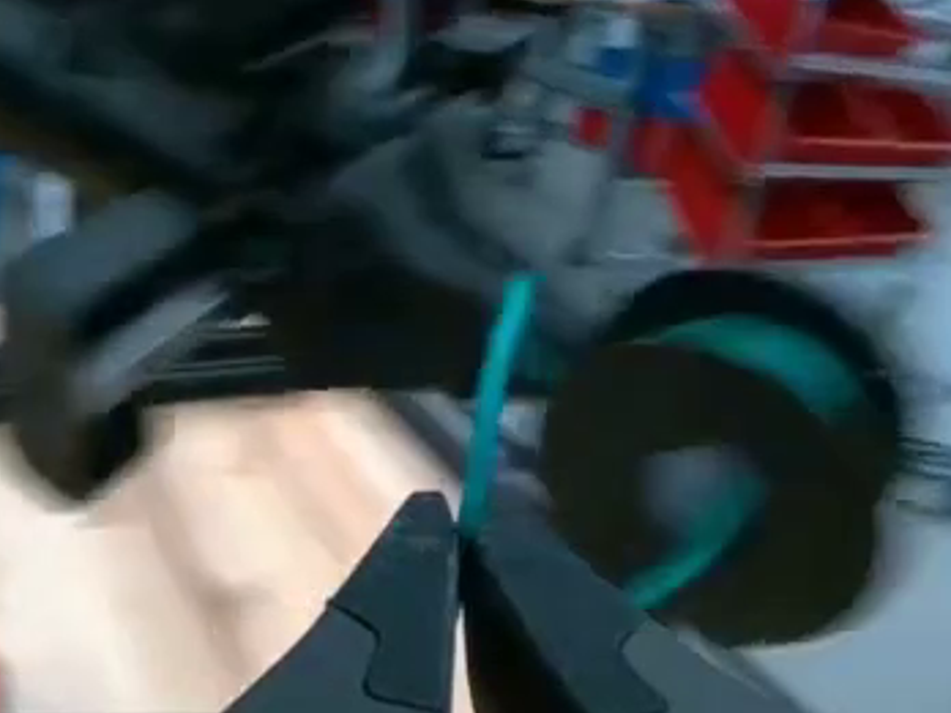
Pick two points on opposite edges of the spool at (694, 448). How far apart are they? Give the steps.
Real size ≈ 5.7 cm
Opposite edges: (547, 416), (883, 489)
Size in the image = √((883 − 547)² + (489 − 416)²) = 344 px
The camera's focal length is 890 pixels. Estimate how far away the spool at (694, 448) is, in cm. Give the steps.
Distance from the camera = focal length × real size / size in the image = 890 × 5.7 / 344 = 14.7 cm
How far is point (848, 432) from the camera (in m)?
0.144
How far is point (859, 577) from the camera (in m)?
0.148
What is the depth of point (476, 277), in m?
0.187
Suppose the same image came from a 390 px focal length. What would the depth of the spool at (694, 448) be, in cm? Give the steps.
Distance from the camera = focal length × real size / size in the image = 390 × 5.7 / 344 = 6.5 cm
